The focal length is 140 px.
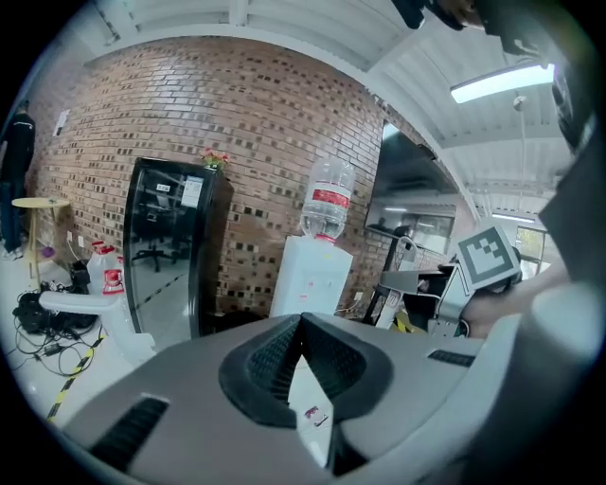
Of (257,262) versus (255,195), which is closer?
(255,195)

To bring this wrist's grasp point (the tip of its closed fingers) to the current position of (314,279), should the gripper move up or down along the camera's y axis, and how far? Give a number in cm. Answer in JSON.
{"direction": "down", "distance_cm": 15.2}

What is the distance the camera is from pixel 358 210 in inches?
46.92

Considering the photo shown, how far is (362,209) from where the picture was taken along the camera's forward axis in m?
1.203

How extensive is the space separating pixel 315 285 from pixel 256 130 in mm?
1060

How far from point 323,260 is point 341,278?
0.167 m

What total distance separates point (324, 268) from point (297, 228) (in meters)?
0.448

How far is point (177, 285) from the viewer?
46.3cm

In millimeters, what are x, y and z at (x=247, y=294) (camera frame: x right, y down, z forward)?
(-422, 430, 1008)

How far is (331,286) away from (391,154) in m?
0.872

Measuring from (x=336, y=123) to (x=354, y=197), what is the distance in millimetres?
650

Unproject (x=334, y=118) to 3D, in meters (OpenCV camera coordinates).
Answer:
(0.264, -0.992, 0.973)

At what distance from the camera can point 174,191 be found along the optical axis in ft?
1.360

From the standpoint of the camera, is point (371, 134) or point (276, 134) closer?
point (276, 134)

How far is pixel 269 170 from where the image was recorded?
0.905 metres

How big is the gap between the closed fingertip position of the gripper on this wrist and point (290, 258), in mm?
631

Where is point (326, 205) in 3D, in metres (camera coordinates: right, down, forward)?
(0.115, -0.163, 0.693)

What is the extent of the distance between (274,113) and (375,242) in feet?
4.658

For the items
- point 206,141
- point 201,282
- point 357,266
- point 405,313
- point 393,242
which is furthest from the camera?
point 357,266

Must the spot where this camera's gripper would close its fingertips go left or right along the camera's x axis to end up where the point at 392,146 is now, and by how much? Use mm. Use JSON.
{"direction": "right", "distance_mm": 559}

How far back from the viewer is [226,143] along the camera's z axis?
781mm

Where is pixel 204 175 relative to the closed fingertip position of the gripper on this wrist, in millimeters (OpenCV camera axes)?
(-371, -284, 335)

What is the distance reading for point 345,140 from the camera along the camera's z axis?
3.402 feet

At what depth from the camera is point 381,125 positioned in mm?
1125

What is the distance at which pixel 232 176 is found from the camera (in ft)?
2.747

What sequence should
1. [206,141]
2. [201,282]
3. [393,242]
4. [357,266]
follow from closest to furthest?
1. [201,282]
2. [206,141]
3. [393,242]
4. [357,266]
